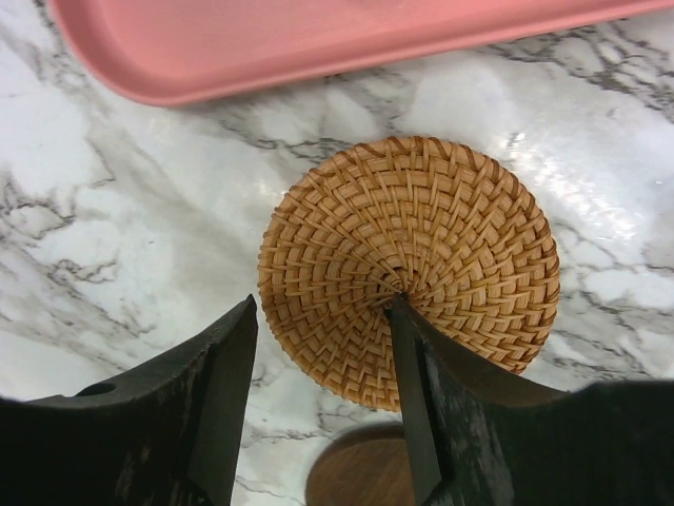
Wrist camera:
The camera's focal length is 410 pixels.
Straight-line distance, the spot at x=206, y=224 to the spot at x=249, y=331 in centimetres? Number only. 4.8
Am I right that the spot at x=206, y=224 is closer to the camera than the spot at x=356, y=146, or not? No
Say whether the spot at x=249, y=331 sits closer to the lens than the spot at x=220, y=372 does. No
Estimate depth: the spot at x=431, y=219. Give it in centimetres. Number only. 13.5
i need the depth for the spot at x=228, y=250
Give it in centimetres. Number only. 16.0
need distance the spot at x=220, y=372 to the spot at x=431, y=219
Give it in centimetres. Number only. 7.9
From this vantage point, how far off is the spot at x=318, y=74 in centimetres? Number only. 12.4
